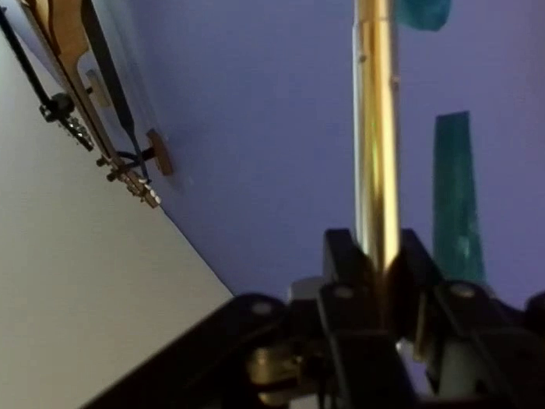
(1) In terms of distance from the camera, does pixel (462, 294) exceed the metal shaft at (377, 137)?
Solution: no
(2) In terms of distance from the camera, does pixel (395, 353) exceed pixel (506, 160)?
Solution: no
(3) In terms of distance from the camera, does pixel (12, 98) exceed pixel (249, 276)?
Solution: yes
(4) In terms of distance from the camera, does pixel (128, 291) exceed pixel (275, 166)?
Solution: yes
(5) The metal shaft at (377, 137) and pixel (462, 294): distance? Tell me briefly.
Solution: roughly 5.4 centimeters
